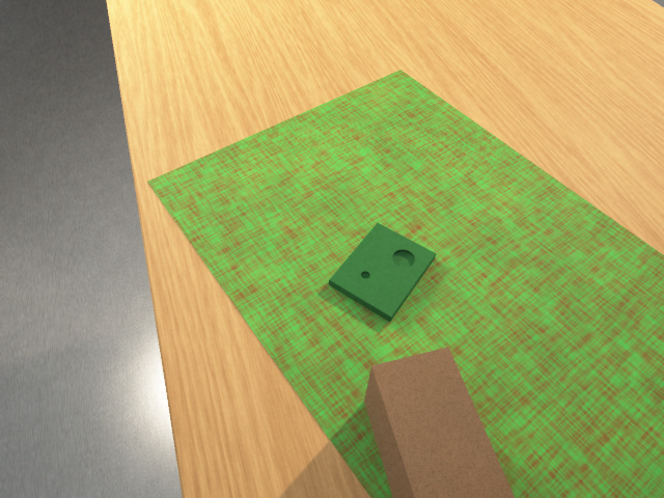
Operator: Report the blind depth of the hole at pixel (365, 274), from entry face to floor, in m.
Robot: 0.004
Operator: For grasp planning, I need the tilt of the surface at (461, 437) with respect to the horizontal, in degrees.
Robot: 0
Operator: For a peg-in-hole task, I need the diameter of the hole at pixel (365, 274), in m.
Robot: 0.008
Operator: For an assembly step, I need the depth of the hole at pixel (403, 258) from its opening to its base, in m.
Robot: 0.004
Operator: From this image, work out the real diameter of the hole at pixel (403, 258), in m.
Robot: 0.021
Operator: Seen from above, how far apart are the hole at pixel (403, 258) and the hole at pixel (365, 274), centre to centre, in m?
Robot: 0.041
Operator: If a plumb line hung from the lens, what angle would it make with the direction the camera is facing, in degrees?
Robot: 37
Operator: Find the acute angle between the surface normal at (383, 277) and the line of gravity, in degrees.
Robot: 0
